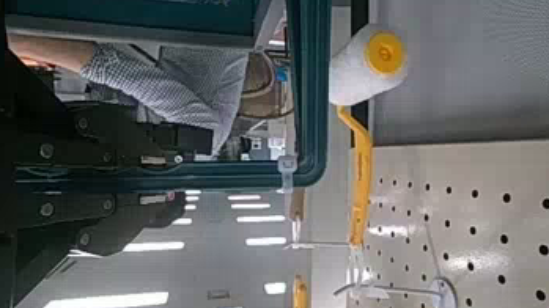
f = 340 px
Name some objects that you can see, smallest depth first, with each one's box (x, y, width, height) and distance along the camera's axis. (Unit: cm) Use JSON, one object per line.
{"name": "white paint roller", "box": [329, 24, 80, 81], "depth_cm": 21.5}
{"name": "yellow handle", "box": [337, 107, 36, 143], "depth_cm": 25.9}

